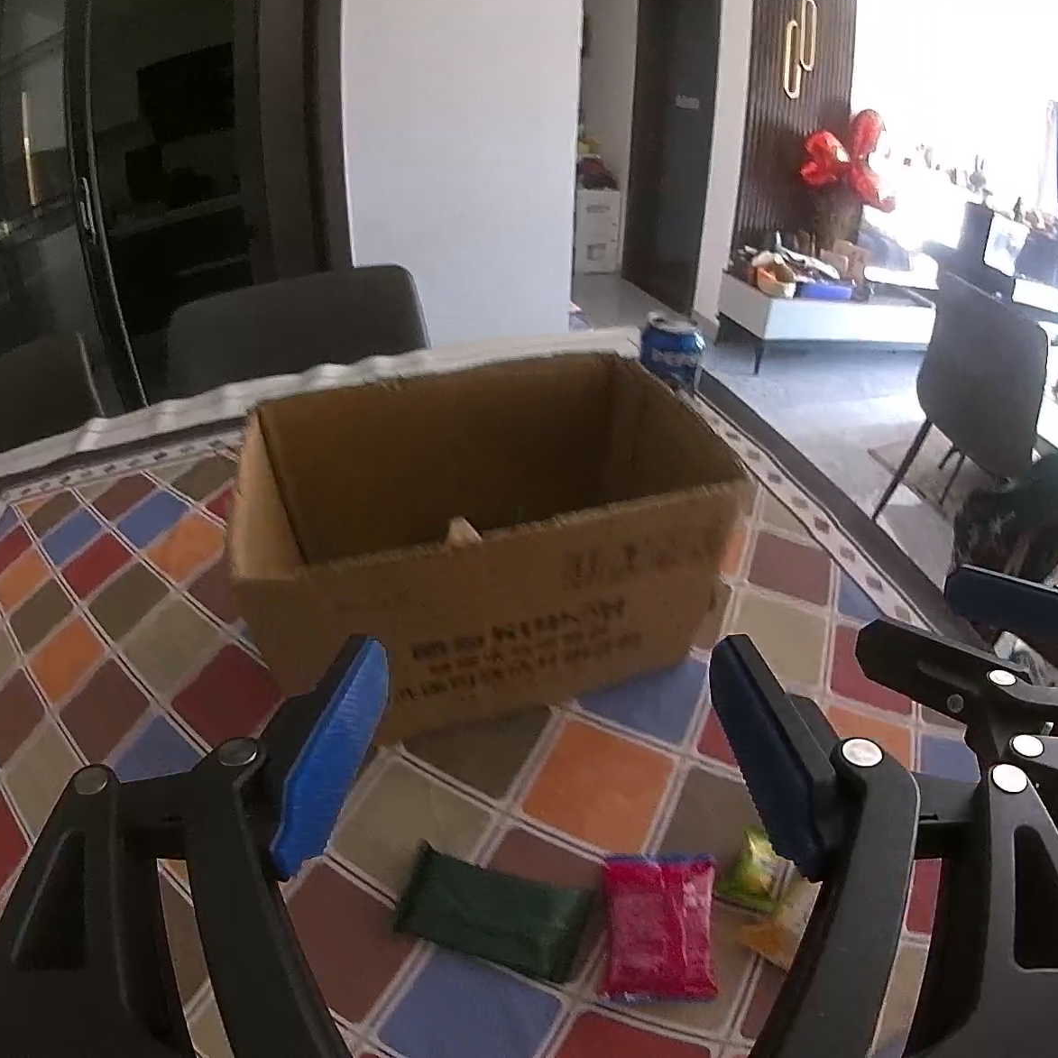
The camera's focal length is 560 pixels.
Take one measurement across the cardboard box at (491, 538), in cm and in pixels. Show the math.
True size ≈ 19.3 cm
Edges: (463, 370), (519, 706)
Size in the image = √((519 − 463)² + (706 − 370)²) = 341 px
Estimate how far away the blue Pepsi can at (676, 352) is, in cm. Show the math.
True size ≈ 6.0 cm
Edges: (640, 344), (702, 359)
Size in the image = √((702 − 640)² + (359 − 344)²) = 64 px
Distance = focal length × true size / size in the image = 560 × 6.0 / 64 = 52.5 cm
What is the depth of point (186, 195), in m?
2.433
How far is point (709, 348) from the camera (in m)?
2.577
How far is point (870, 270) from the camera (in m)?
2.453
